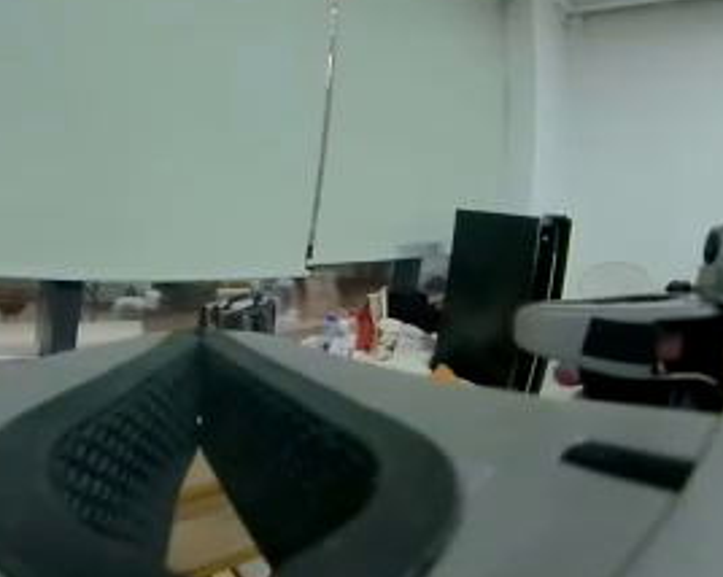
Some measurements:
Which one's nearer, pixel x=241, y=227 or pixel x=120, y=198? Pixel x=120, y=198
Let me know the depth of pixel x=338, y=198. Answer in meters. 1.59 m
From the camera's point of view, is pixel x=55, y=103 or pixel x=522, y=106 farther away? Pixel x=522, y=106
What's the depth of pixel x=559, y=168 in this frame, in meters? 3.29 m
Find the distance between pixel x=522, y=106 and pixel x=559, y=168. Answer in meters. 0.78 m
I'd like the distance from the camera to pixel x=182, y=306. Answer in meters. 1.51 m
